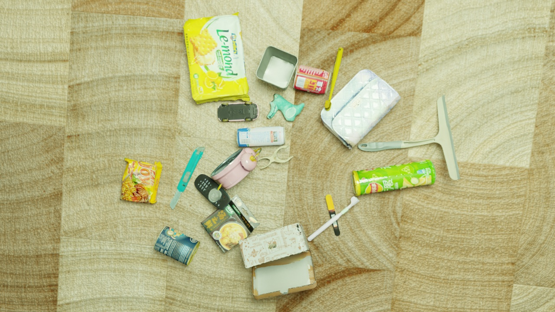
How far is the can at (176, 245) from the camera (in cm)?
114.3
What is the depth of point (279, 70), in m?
1.026
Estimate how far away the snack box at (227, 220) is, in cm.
114.5
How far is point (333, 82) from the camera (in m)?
1.073
